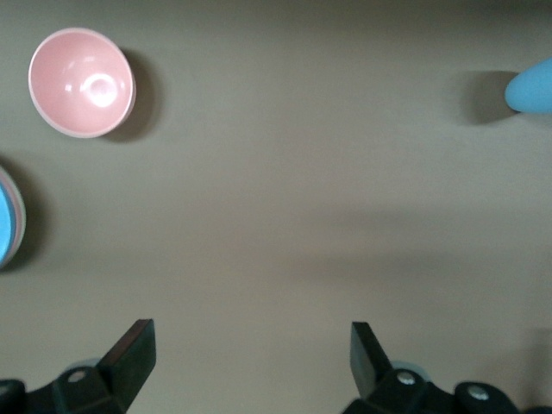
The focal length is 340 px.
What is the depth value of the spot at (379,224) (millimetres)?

529 millimetres

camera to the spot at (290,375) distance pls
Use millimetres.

569 millimetres

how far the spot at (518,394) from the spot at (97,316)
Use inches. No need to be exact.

29 inches

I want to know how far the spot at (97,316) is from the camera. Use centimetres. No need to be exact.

55 centimetres

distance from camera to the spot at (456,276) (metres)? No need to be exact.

0.55 metres

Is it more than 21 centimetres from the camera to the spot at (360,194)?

yes

